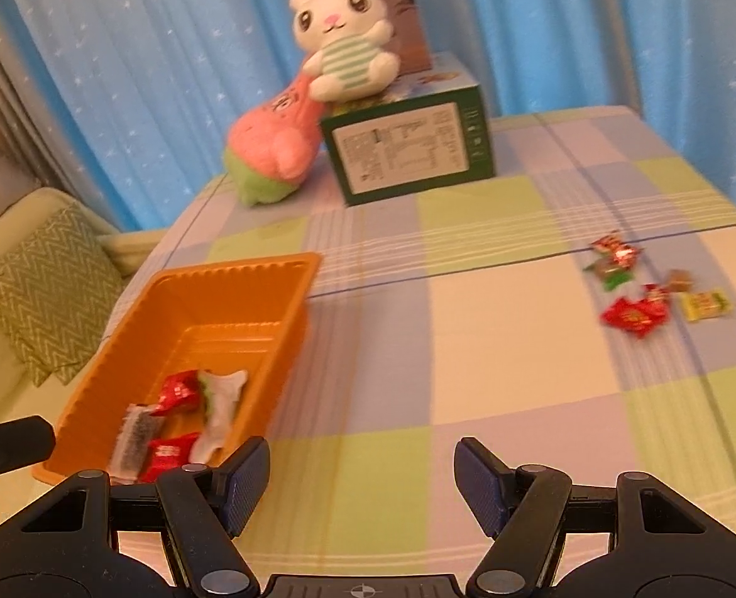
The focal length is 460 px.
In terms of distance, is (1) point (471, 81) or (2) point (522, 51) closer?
(1) point (471, 81)

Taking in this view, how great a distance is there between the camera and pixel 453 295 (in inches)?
17.30

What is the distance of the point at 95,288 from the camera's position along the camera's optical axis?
118.3 cm

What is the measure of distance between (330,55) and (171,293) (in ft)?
1.137

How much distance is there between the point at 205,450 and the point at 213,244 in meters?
0.386

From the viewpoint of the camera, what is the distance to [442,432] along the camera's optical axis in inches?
13.06

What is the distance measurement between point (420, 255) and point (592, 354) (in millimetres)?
214

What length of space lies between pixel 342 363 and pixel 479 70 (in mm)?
596

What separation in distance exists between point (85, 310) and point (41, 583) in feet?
4.372

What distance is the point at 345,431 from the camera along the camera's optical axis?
35.6 centimetres

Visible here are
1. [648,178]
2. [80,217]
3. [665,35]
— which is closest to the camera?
[648,178]

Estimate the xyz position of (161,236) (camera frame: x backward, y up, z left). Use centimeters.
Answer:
(-121.6, 18.0, 57.1)

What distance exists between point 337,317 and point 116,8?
1.048 meters

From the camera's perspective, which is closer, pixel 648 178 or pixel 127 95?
pixel 648 178

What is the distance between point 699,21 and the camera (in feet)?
1.848

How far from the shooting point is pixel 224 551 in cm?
6.1

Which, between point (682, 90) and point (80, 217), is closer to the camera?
point (682, 90)

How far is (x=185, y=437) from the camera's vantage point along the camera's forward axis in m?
0.370

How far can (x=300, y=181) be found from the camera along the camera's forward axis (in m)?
0.681

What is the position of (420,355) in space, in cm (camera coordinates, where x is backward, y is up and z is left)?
(-39.4, -4.7, -4.5)

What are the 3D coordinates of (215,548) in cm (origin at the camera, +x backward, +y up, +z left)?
(-6.2, -3.8, 2.3)

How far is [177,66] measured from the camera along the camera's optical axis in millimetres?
969

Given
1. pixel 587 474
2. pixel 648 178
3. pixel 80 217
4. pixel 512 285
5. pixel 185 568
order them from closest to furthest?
pixel 185 568
pixel 587 474
pixel 512 285
pixel 648 178
pixel 80 217
